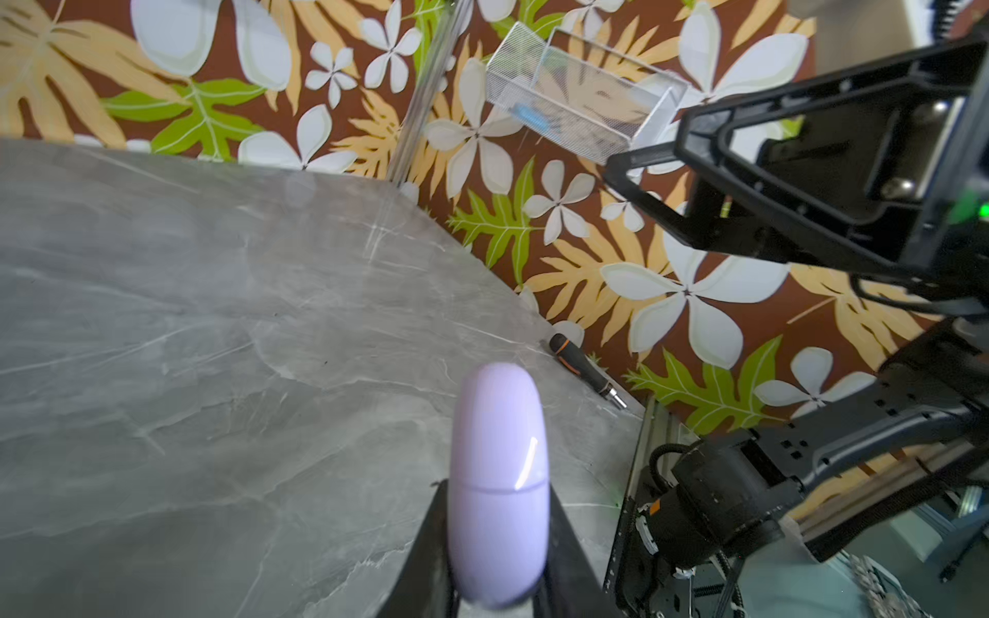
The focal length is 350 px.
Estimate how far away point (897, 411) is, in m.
0.334
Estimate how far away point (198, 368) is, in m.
0.283
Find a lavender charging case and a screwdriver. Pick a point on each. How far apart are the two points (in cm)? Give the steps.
Lavender charging case: pixel (499, 462), depth ≈ 6.4 cm
Screwdriver: pixel (564, 348), depth ≈ 57.4 cm
Difference across the image ≈ 12.5 cm
Depth difference = 57.4 - 6.4 = 51.0 cm
Distance = sqrt(difference across the image^2 + depth difference^2) = sqrt(12.5^2 + 51.0^2) = 52.5 cm
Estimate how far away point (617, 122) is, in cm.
59.2
